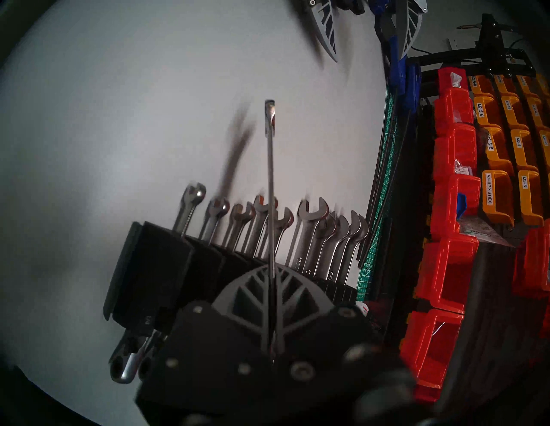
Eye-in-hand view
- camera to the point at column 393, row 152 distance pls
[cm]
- 40.2 centimetres
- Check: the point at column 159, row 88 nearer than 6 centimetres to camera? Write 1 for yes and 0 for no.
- 0
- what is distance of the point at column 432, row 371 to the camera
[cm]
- 24.3 centimetres
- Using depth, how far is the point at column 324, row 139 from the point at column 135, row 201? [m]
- 0.198 metres
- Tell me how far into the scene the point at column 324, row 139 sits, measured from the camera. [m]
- 0.232 metres
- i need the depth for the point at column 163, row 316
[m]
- 0.100 metres
